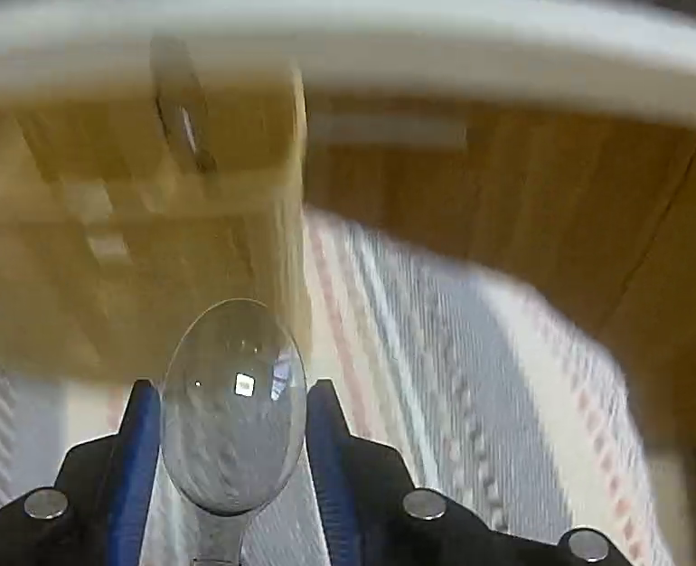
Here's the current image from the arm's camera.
Check whether the basket at (x=95, y=231) lies at a greater depth than the striped cloth at (x=465, y=366).
Answer:
No
How far is pixel (x=672, y=266) from me, looking through this camera?
Answer:
Looks like 539 mm.
Depth check: which is nearer the camera, pixel (x=19, y=303) or pixel (x=631, y=42)?
Answer:
Looks like pixel (x=19, y=303).
What's the z-distance of pixel (x=403, y=220) from the camera?
Answer:
Its depth is about 481 mm.
